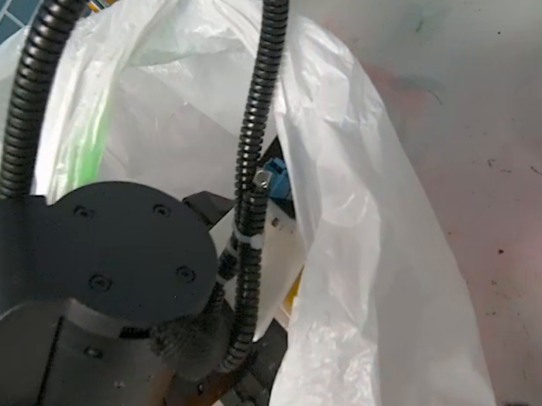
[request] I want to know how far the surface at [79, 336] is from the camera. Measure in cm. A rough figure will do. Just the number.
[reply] 13
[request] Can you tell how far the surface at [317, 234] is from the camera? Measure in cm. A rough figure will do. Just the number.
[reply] 17
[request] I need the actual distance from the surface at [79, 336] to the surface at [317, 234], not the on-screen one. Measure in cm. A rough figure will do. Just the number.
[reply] 8
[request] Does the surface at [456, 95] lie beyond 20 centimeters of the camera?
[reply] yes
